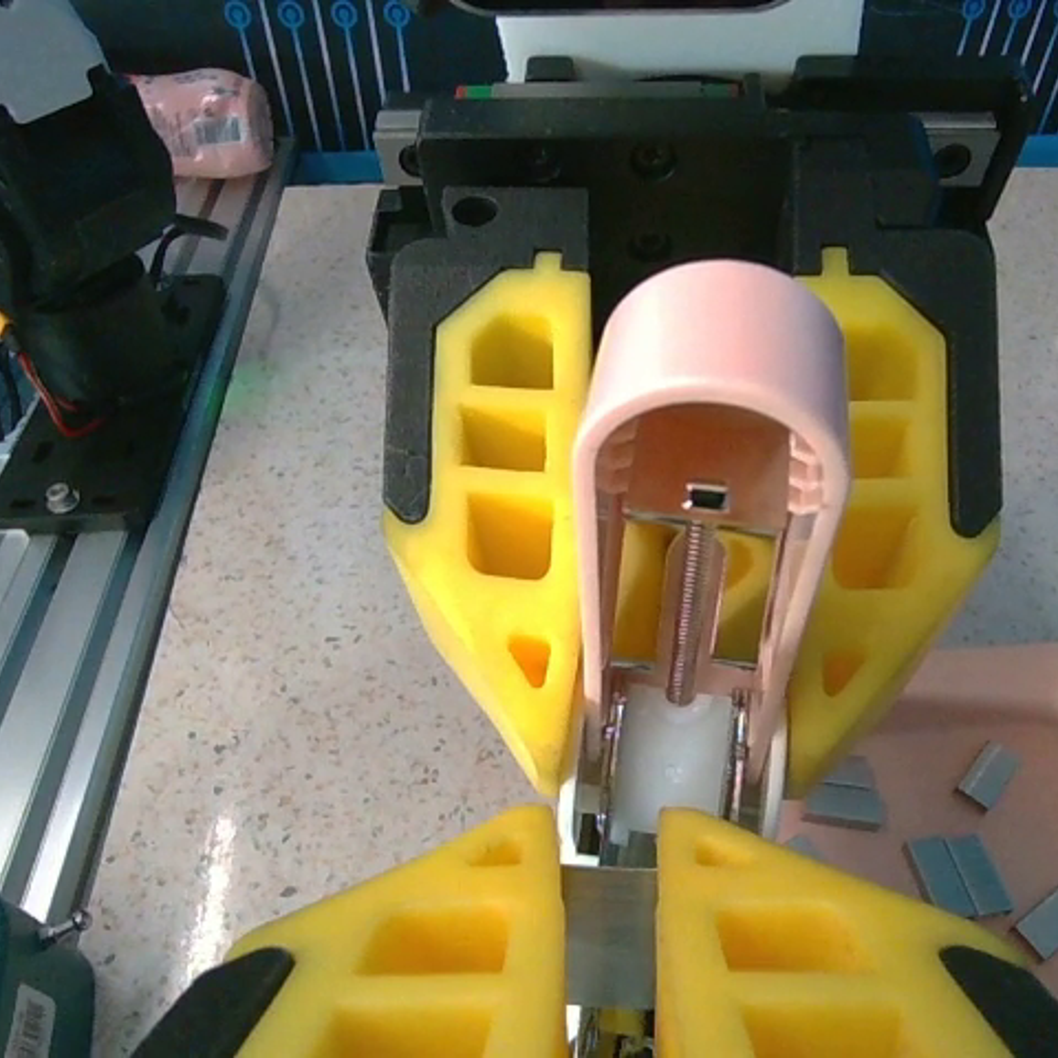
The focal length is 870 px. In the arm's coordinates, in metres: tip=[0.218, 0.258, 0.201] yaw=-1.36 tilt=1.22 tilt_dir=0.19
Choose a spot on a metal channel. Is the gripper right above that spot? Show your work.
Metal channel: pixel (18, 671)
Spot straight below the gripper: (610, 860)
Offset right in the picture ≈ -0.218 m
Offset up in the picture ≈ 0.152 m
Picture right, in the arm's axes = (cos(yaw), sin(yaw)) = (cos(-1.36), sin(-1.36)) = (0.209, -0.978)
Picture up, in the arm's axes = (-sin(yaw), cos(yaw)) = (0.978, 0.209)
Move = offset right · picture right + offset up · picture up = -0.218 · (0.209, -0.978) + 0.152 · (0.978, 0.209) = (0.103, 0.245) m
New position = tip + move = (0.218, 0.258) + (0.103, 0.245) = (0.321, 0.503) m
Distance to move = √(0.103² + 0.245²) = 0.266 m
Lined up (within 0.02 m)? 0.266 ≥ 0.02, so no
